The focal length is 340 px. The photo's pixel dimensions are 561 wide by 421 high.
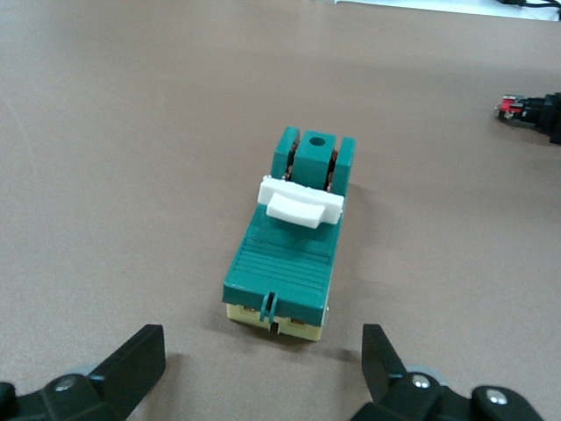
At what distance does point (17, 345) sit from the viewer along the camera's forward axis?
0.145 metres

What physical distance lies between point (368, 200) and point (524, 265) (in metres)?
0.095

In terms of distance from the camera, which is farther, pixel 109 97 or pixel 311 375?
pixel 109 97

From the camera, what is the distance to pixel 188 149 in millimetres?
256

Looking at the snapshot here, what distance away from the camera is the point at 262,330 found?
0.156m

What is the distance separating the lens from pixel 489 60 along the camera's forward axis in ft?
1.393

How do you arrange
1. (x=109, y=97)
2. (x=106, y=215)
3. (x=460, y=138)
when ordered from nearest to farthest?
(x=106, y=215) → (x=460, y=138) → (x=109, y=97)

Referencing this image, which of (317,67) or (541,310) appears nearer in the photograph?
(541,310)

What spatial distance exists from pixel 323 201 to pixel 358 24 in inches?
18.49

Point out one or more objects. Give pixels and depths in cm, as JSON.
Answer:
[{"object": "load switch", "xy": [293, 255], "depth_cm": 15.1}]

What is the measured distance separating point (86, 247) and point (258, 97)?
0.675ft

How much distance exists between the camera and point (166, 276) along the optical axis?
0.174 metres

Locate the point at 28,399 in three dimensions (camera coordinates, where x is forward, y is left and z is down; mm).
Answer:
(103, 77, 56)

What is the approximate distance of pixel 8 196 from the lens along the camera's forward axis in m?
0.210

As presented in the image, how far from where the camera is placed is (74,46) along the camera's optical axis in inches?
15.51

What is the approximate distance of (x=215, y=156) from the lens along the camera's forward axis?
25.1 centimetres

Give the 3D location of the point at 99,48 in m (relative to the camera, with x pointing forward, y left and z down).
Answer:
(0.393, 0.215, -0.193)

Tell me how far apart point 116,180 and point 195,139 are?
0.069 meters
